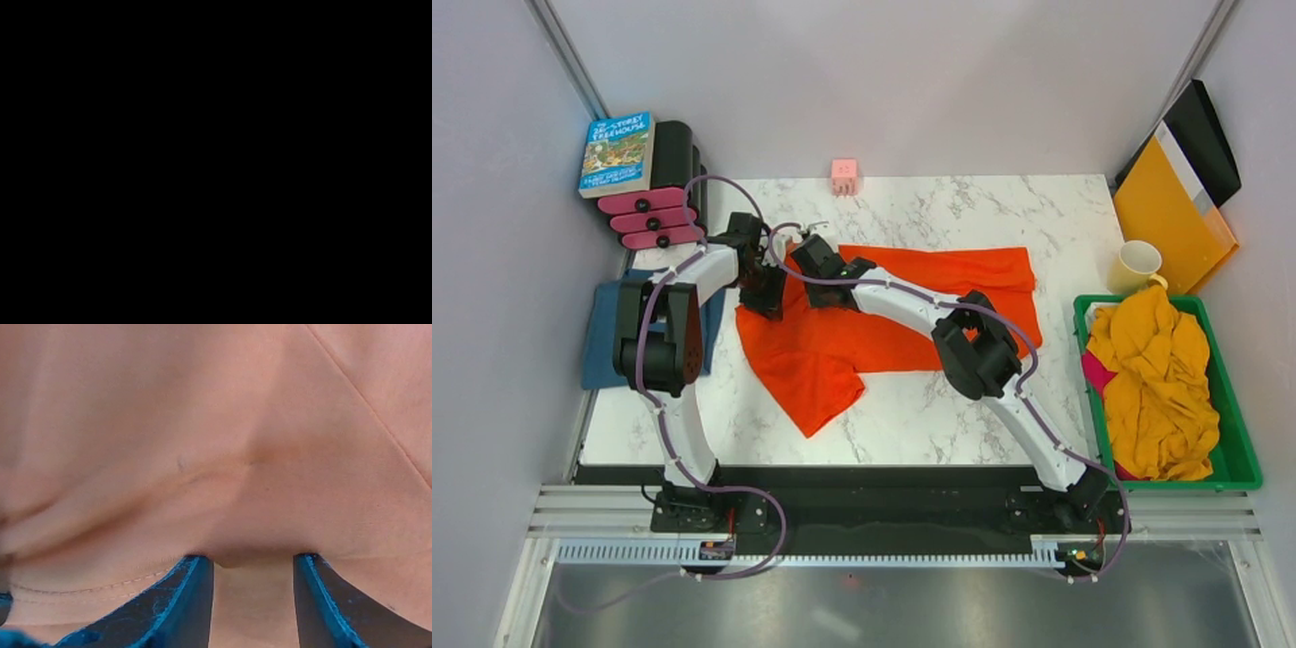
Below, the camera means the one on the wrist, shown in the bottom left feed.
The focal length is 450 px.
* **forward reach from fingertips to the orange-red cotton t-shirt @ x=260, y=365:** 0.04 m
